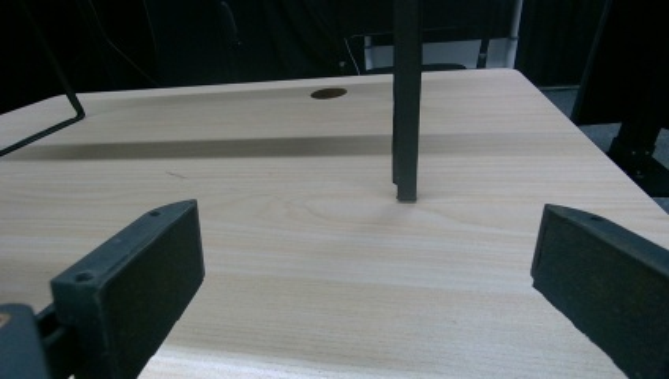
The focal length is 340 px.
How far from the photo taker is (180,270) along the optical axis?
0.263 ft

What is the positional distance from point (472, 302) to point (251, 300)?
0.121 meters

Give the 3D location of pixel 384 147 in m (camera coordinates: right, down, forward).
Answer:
(0.052, -0.044, 0.351)

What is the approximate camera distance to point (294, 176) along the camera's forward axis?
1.045 feet

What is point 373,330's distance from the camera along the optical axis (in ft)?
0.562

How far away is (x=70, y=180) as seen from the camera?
0.356 m

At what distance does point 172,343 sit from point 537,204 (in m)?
0.255

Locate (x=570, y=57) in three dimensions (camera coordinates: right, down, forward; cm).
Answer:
(145.3, -81.7, 208.4)

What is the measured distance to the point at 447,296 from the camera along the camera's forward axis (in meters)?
0.186

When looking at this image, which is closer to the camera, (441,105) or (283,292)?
(283,292)

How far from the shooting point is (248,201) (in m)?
0.288

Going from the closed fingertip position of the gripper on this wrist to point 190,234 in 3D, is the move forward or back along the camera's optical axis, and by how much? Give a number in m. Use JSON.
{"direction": "back", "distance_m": 0.028}

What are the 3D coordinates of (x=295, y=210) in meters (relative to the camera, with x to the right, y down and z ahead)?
(-0.030, 0.016, 0.269)

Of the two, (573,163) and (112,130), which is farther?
(112,130)

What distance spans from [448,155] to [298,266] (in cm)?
18.9

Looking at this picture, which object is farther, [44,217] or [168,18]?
[168,18]

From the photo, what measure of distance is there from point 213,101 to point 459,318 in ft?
1.692

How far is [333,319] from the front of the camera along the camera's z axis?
0.179m

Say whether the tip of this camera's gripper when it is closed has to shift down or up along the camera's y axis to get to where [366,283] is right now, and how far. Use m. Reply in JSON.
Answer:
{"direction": "down", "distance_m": 0.046}

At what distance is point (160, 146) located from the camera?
1.369 feet

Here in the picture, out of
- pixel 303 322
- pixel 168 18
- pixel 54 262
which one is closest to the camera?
pixel 303 322

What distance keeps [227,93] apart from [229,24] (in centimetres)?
131.4

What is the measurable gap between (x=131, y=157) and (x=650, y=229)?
47.8 cm

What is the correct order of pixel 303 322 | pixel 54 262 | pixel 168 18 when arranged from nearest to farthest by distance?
pixel 303 322, pixel 54 262, pixel 168 18

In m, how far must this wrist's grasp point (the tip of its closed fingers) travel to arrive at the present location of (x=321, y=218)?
0.146

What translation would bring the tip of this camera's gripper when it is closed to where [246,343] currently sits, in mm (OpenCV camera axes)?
(-53, 68, 59)

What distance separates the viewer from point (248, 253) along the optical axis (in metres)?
0.230
